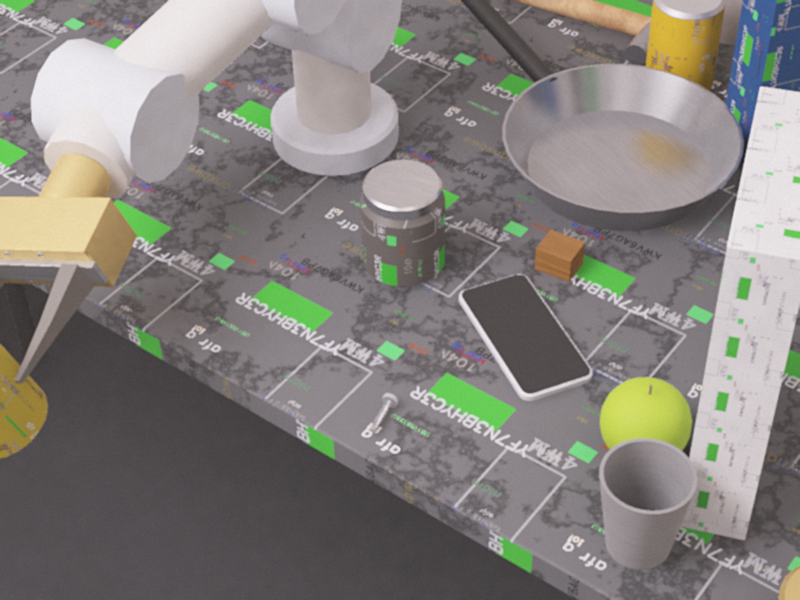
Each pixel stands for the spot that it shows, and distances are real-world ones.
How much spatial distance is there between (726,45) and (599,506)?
2.227 ft

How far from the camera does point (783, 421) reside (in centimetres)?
131.7

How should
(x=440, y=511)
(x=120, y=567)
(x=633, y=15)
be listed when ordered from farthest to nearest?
(x=120, y=567), (x=633, y=15), (x=440, y=511)

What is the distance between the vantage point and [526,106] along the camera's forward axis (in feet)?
5.203

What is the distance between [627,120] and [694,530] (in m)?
0.534

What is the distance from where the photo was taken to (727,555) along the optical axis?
1218mm

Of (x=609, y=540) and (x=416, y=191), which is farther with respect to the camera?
(x=416, y=191)

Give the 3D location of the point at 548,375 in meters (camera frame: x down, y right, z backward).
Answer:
(0.067, 0.131, -1.349)

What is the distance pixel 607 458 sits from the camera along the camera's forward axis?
1.181 metres

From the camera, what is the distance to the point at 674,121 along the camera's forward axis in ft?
5.276

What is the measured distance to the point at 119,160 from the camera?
1.306 meters

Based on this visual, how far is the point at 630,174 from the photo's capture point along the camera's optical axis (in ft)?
5.091

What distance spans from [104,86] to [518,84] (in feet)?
1.727

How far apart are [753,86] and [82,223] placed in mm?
675

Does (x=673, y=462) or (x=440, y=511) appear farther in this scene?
(x=440, y=511)

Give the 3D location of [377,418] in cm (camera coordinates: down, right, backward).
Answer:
(10.2, -1.9, -131.4)

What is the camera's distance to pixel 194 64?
1340 mm
